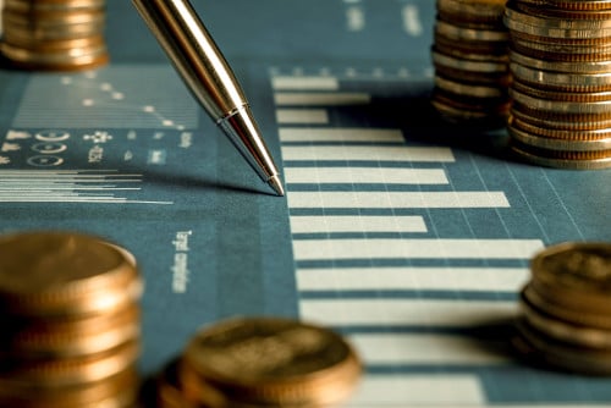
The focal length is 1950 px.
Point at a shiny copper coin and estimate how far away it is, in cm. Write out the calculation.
Location: (471, 33)
Edge pixels: (435, 28), (508, 38)
Apparent size = sqrt((508 - 435)^2 + (38 - 28)^2) = 74 px
True size ≈ 2.0 cm
Distance = focal length * true size / apparent size = 1950 * 2.0 / 74 = 52.7 cm
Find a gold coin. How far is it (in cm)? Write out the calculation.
Location: (469, 64)
Edge pixels: (433, 58), (507, 70)
Apparent size = sqrt((507 - 433)^2 + (70 - 58)^2) = 75 px
True size ≈ 2.0 cm
Distance = focal length * true size / apparent size = 1950 * 2.0 / 75 = 52.0 cm
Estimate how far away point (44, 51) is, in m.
0.570
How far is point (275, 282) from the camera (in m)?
0.423
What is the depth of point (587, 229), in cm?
45.4
